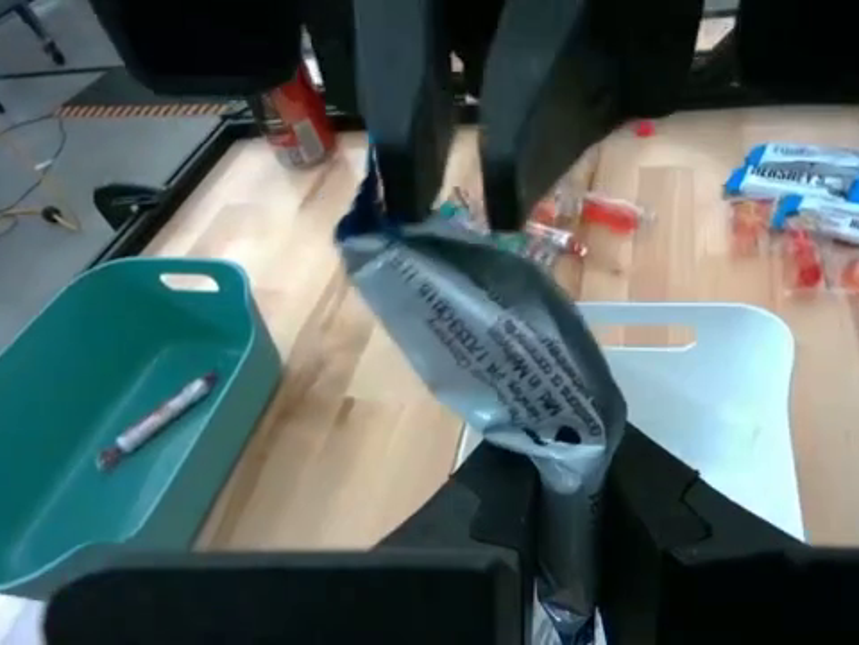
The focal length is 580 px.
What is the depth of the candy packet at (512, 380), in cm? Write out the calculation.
Real span ≈ 2.2 cm
Endpoints: (457, 413), (591, 334)
Apparent span = √((591 − 457)² + (413 − 334)²) = 156 px
Distance = focal length × real span ÷ apparent span = 580 × 2.2 ÷ 156 = 8.2 cm
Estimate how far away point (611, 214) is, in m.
0.443
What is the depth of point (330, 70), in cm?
12.6
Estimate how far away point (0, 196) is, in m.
2.666
